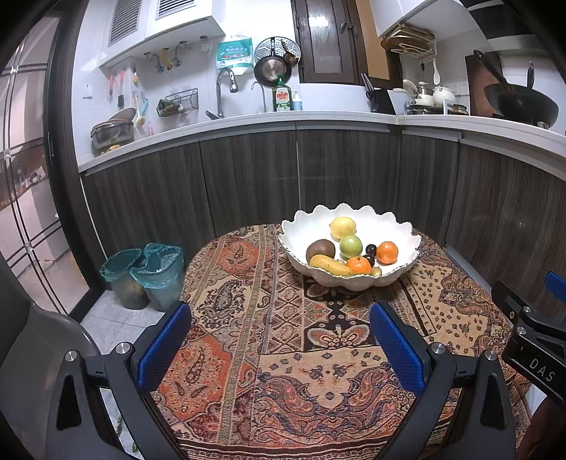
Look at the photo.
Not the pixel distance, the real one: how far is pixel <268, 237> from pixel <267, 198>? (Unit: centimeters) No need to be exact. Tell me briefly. The actual distance between pixel <268, 237> and pixel <267, 198> is close to 40 centimeters.
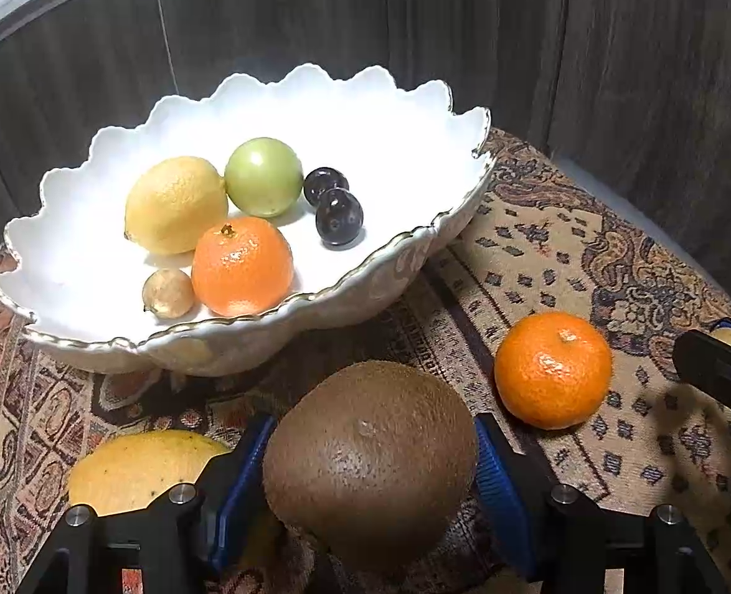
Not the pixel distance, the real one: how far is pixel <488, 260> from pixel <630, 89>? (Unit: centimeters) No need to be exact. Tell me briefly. The actual distance between pixel <488, 260> and pixel <630, 89> is close to 28 centimeters.
